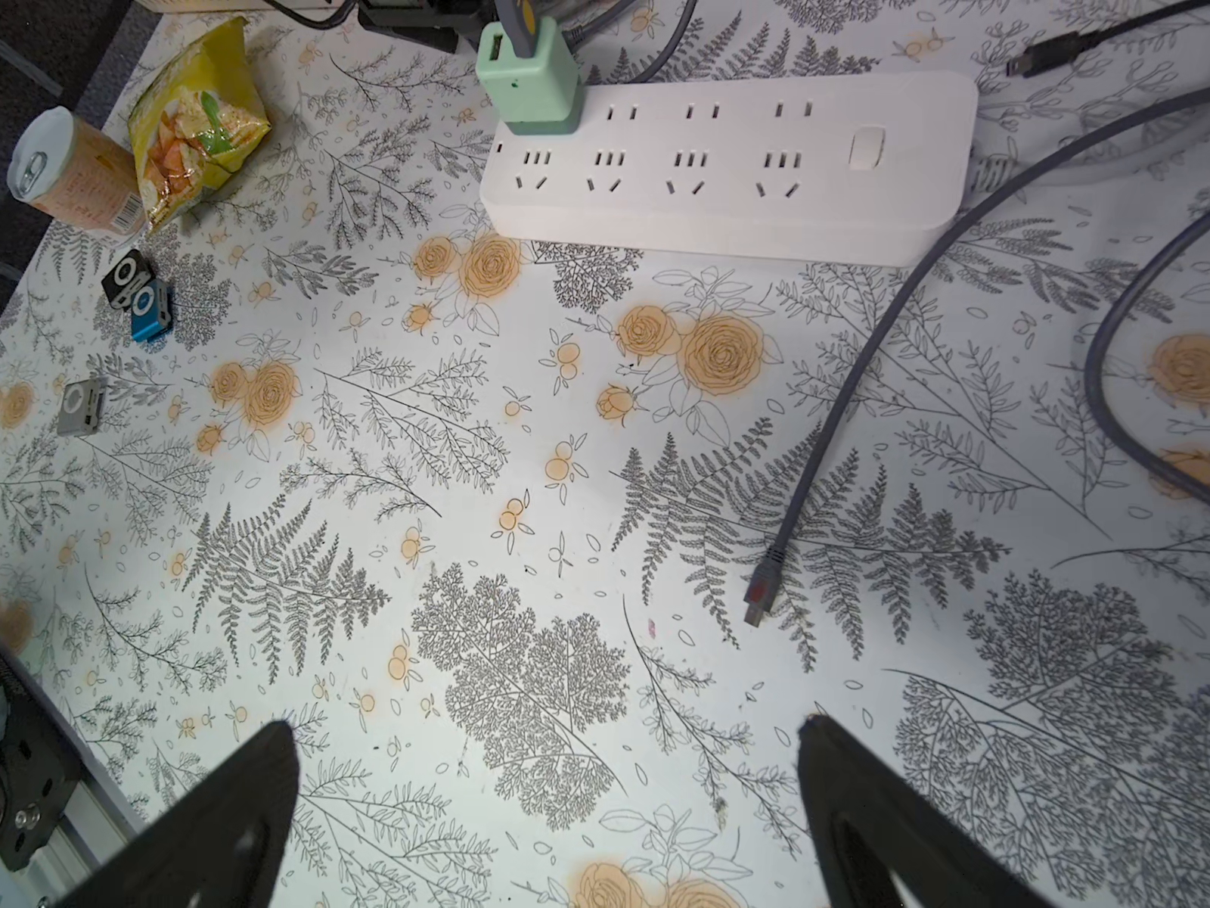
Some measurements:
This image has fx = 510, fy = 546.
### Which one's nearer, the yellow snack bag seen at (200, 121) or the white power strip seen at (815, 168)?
The white power strip is in front.

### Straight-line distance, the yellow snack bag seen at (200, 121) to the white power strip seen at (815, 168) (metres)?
~0.413 metres

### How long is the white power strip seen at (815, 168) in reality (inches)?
It's 8.9 inches long.

